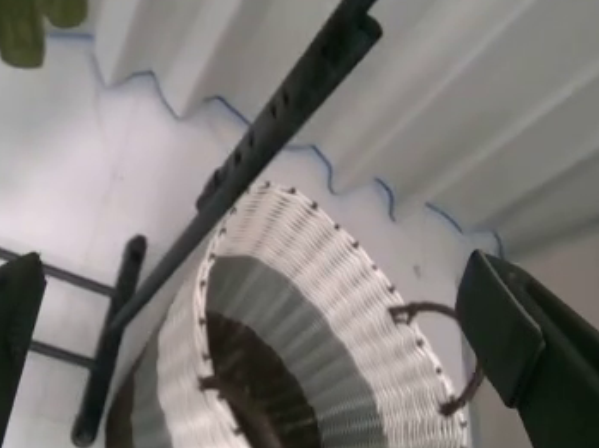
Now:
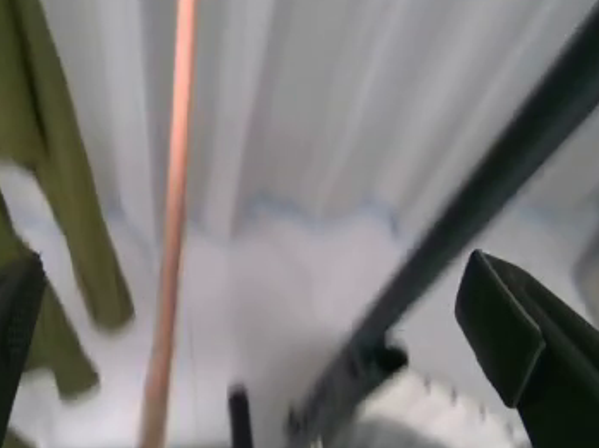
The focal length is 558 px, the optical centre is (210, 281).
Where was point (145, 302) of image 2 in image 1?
[79, 128]
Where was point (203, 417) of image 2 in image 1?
[96, 251]
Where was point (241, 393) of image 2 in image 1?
[140, 246]
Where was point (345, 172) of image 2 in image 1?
hidden
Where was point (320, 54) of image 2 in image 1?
out of view
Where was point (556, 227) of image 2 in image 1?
[452, 243]
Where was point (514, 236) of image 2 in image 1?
[417, 233]
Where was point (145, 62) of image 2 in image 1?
out of view
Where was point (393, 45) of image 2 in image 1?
out of view
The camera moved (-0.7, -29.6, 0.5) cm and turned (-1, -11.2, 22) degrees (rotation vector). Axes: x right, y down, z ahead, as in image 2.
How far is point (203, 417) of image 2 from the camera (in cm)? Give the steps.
Same point in image 1: (96, 251)
Lens distortion: small
With the camera's turn undone = (96, 251) rotated by (1, 11.2, -22) degrees = (199, 266)
Disparity in y = 266 - 417 = -151 px
Pixels from centre = 266 - 281 = -15 px
Depth = (focal length * move down - pixels from centre * move ahead) / disparity = (558 * (-29.6) - (-15) * 0.5) / (-151) = (-16516.8 - (-7.5)) / (-151) = -16509.3 / (-151) = 109.3 cm
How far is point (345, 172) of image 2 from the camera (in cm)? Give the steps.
Same point in image 1: hidden, so can't triangulate
Estimated depth ~ 115.9 cm
